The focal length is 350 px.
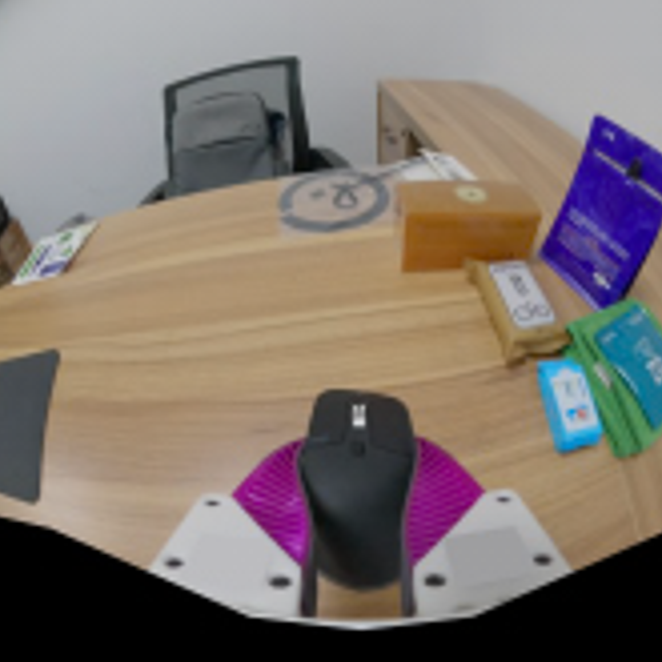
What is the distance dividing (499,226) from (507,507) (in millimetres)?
311

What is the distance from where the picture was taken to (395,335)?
0.33 meters

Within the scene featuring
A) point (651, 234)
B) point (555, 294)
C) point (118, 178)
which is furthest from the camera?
point (118, 178)

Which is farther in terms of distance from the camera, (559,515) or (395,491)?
(559,515)

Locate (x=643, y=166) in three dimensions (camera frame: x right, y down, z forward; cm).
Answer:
(30.4, -15.8, 20.6)

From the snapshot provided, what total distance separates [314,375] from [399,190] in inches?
8.13

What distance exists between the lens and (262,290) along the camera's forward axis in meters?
0.38

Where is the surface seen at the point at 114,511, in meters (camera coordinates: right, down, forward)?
(-0.195, 0.161, 0.231)

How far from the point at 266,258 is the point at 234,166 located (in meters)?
0.56

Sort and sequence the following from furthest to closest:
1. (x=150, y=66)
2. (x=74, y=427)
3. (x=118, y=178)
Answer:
(x=118, y=178)
(x=150, y=66)
(x=74, y=427)

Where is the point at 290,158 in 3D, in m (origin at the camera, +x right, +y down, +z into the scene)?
(-0.122, -0.485, 0.908)

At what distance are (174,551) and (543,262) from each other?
45.2 cm

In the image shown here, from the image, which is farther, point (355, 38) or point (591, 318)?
point (355, 38)

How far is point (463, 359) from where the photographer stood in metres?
0.30

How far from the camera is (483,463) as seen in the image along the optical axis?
0.24 meters

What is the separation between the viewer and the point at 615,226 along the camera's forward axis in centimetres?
26.5

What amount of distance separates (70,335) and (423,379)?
43.0cm

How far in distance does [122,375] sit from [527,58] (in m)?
1.33

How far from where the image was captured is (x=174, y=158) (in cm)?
79.6

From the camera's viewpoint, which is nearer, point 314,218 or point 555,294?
point 555,294

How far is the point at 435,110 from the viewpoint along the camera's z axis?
74.6cm

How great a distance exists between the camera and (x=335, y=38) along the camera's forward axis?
3.556 feet

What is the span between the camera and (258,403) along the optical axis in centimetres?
29.3
